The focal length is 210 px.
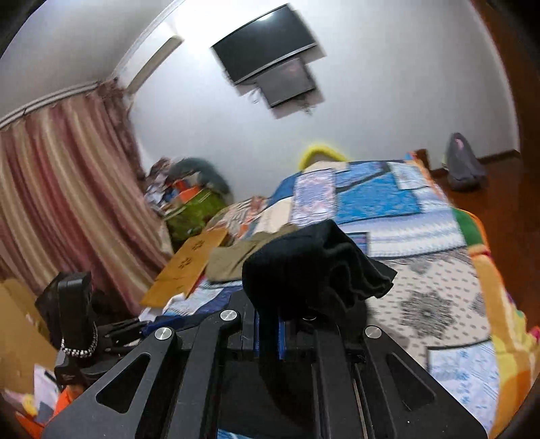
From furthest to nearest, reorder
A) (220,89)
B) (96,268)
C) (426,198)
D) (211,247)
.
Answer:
(220,89) → (96,268) → (211,247) → (426,198)

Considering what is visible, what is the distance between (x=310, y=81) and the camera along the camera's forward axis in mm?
1203

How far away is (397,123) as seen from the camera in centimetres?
120.3

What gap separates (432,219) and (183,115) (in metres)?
2.080

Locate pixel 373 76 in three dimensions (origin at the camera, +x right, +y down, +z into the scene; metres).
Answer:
(0.804, -1.075, 1.069)

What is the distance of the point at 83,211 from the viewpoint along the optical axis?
128.0 cm

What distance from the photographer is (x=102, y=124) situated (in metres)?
1.543

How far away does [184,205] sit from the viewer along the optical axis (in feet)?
5.588

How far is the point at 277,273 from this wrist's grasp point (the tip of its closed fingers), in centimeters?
5.6

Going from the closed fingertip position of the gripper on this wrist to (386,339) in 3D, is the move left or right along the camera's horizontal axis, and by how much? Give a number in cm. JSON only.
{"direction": "right", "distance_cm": 4.6}

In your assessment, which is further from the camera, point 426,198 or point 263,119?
point 263,119

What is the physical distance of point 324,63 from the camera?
1.142 m

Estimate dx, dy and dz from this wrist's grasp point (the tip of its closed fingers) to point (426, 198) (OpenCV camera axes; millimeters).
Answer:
(426, -106, 288)

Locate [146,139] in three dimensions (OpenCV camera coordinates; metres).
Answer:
(-1.343, -0.987, 2.014)

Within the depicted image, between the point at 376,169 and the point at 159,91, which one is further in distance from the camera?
the point at 159,91

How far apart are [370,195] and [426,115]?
129.2 cm

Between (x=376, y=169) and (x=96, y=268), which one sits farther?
(x=96, y=268)

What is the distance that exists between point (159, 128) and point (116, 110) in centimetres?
62.8

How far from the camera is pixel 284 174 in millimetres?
1770

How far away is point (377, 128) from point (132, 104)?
2.546 meters

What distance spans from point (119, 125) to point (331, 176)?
2.243m

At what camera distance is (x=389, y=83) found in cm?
105.2

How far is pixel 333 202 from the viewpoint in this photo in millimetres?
693

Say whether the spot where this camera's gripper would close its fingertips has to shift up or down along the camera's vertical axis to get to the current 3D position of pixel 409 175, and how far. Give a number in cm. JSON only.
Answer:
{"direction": "up", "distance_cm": 19.2}

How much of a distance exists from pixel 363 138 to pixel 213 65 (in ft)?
4.563

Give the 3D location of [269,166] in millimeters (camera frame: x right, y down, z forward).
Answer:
(57, -503, 1778)

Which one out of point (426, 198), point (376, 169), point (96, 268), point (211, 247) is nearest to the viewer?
point (426, 198)
